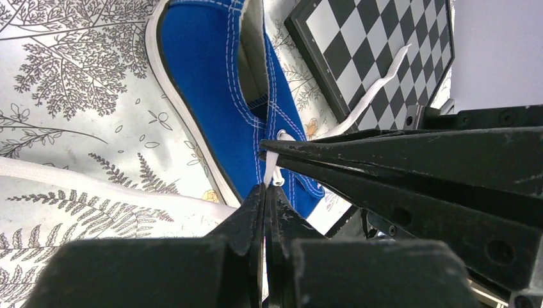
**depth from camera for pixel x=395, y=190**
Estimated at 115 millimeters.

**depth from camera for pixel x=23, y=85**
Estimated at 141 millimeters.

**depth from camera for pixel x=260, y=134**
Estimated at 183 millimeters.

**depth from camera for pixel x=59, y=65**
Estimated at 149 millimeters.

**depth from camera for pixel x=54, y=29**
Estimated at 144 millimeters.

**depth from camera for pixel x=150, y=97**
Estimated at 184 millimeters.

